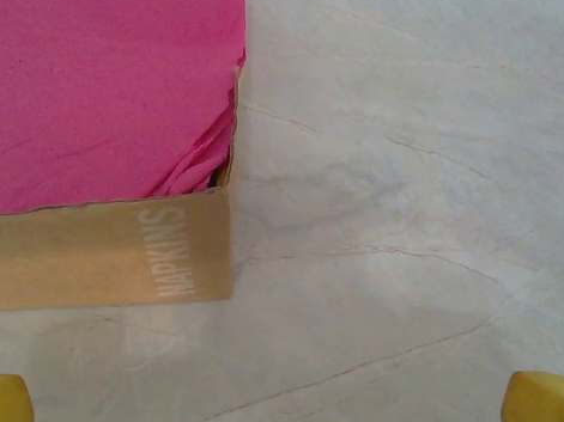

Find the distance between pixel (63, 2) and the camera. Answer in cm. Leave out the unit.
19.7
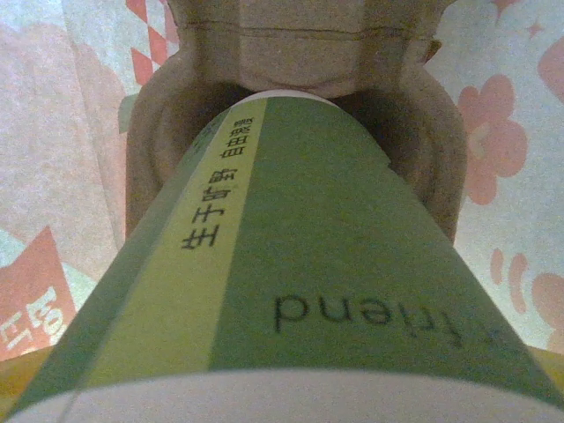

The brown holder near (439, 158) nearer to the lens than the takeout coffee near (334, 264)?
no
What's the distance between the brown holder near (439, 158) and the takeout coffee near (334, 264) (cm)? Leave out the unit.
10.5
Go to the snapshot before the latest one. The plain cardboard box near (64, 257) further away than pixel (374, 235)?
no
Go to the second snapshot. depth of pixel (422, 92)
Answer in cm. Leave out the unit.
13.4
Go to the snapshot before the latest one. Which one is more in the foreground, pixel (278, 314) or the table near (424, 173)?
pixel (278, 314)
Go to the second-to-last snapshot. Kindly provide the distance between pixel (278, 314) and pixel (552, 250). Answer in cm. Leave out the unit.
11.5
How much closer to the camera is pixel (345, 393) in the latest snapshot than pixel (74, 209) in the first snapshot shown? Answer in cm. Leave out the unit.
6.9
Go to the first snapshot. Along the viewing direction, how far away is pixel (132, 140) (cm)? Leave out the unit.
14.6
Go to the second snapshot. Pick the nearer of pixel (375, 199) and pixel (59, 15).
pixel (375, 199)
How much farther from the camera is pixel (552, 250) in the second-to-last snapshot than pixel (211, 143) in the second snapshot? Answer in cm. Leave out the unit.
8.7
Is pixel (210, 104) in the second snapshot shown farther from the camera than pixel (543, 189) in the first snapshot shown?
no
